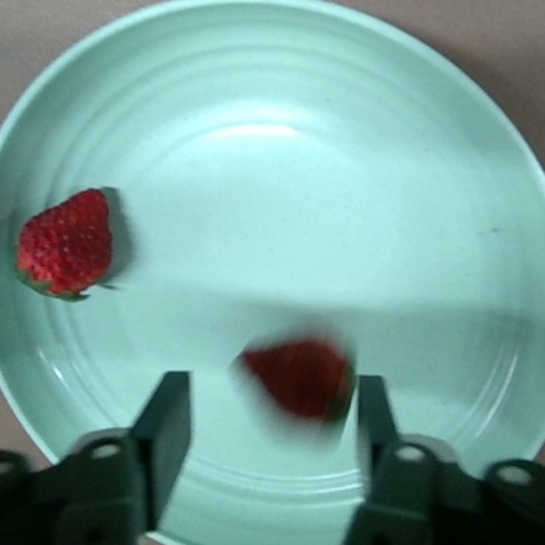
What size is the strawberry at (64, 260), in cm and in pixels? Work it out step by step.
True span ≈ 3.2 cm
Endpoints: (64, 202), (64, 298)
Span in the image = 298 − 202 = 96 px
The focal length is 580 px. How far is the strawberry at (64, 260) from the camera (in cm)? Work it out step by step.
Depth = focal length × true span ÷ span in the image = 580 × 3.2 ÷ 96 = 19.3 cm
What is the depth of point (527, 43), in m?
0.173
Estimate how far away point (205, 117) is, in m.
0.191
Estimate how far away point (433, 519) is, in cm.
9.7
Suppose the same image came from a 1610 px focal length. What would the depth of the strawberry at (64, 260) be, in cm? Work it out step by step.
Depth = focal length × true span ÷ span in the image = 1610 × 3.2 ÷ 96 = 53.7 cm
